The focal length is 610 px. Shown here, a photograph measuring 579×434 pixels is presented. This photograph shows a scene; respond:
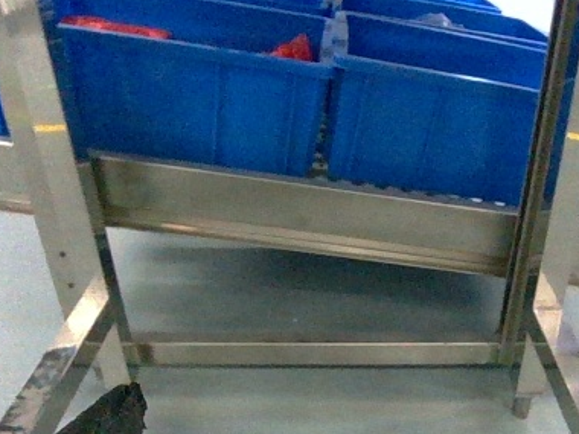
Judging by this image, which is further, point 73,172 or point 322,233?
point 322,233

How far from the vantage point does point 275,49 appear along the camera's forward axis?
1112mm

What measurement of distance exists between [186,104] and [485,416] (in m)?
0.607

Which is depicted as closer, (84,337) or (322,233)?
(84,337)

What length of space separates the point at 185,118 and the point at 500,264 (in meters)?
0.496

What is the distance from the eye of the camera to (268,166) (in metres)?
0.876

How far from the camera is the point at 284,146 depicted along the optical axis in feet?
2.821

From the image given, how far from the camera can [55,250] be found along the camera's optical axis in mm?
830

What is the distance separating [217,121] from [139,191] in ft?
0.467

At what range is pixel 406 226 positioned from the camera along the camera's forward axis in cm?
85.7

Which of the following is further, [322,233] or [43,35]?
[322,233]

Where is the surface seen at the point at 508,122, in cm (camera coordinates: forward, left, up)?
(83.1, -30.0, 13.0)

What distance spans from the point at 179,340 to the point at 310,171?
1.059 feet

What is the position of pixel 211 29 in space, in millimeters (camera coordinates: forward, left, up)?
(1118, 138, 330)

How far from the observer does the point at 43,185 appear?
0.785 meters

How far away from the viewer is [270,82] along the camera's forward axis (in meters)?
0.815

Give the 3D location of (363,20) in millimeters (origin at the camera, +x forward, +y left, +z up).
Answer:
(1098, -131, 346)

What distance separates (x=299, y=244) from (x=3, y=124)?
43.9cm

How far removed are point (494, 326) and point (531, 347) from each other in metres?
0.274

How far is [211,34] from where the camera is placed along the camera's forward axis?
112.0 cm

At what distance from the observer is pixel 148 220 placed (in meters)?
0.871
